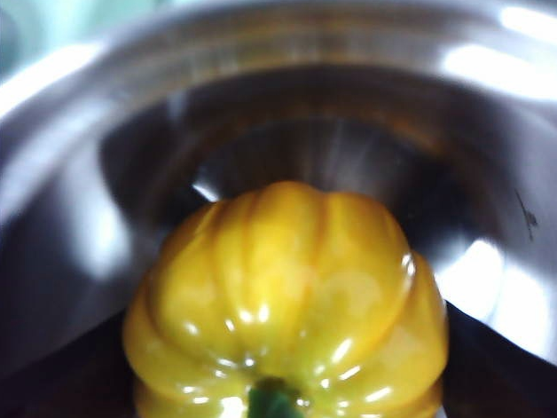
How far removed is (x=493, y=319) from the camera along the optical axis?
5.41 inches

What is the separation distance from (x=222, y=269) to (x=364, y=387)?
34mm

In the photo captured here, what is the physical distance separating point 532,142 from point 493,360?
0.196 ft

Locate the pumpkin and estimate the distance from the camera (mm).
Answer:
(285,306), 74 mm

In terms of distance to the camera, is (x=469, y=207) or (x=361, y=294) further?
(x=469, y=207)

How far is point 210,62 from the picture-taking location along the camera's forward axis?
0.103m

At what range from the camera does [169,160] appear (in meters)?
0.114

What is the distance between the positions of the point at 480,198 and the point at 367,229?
5.9cm

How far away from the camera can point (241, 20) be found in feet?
0.316

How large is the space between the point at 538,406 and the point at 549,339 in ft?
0.212

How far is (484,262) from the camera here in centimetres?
12.8

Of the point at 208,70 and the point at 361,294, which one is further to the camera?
the point at 208,70

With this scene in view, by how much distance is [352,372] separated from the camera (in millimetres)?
74

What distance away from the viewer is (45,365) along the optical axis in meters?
0.082

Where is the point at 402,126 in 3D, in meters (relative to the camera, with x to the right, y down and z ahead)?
(0.037, -0.025, 0.120)

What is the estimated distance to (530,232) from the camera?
4.74 inches

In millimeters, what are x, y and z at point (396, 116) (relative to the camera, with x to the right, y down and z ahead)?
(35, -27, 117)

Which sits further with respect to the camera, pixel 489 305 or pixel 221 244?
pixel 489 305
